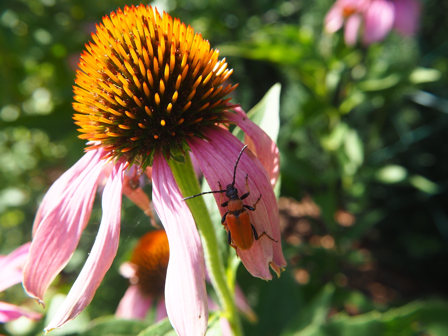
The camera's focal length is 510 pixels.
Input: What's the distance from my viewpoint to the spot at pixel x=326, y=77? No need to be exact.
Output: 317 mm.
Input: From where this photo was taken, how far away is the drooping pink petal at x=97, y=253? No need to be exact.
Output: 122 mm.
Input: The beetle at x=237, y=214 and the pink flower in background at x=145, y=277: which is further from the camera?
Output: The pink flower in background.
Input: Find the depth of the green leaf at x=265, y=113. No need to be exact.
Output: 162 mm.
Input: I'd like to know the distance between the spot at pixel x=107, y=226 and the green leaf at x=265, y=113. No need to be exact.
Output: 65 mm.
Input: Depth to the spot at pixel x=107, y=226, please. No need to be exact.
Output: 125 mm.
